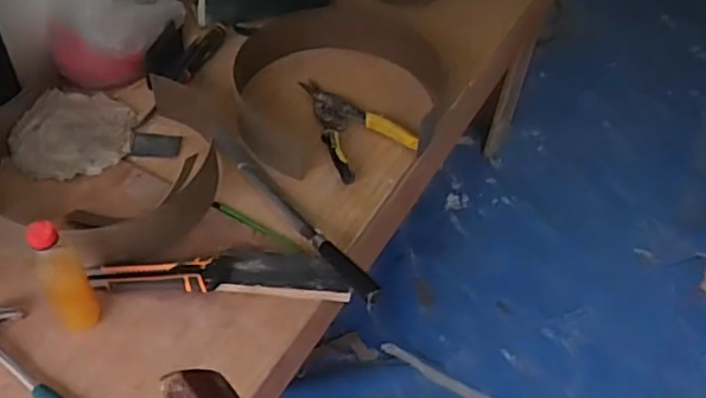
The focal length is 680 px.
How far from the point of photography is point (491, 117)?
6.049ft

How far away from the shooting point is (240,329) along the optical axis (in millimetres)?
827

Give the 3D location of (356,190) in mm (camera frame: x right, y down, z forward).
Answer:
(5, -12, 1006)

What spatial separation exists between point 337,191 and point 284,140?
12.0 cm

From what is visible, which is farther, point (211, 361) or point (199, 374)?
point (211, 361)

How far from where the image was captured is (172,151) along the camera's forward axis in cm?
103.6

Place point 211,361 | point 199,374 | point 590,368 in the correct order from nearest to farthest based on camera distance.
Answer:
point 199,374 → point 211,361 → point 590,368

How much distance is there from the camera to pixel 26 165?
3.183 ft

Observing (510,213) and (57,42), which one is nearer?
(57,42)

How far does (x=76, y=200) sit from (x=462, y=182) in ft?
3.80

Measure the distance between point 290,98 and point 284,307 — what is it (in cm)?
40.0

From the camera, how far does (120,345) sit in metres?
0.77

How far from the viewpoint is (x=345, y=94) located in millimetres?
1159

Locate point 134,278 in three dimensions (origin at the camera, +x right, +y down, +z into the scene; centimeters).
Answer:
(-27.8, 10.1, 85.4)

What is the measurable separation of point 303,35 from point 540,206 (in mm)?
1007

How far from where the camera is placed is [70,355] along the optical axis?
80.0 cm

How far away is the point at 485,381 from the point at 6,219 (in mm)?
1034

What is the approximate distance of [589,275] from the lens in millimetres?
1802

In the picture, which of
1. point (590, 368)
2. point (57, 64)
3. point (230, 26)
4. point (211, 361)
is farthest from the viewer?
point (590, 368)

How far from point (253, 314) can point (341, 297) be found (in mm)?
112

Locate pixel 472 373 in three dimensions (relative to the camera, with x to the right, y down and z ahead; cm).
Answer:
(26.2, 38.2, 151.1)

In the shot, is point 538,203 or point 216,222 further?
point 538,203

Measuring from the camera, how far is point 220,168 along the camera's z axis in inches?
39.80
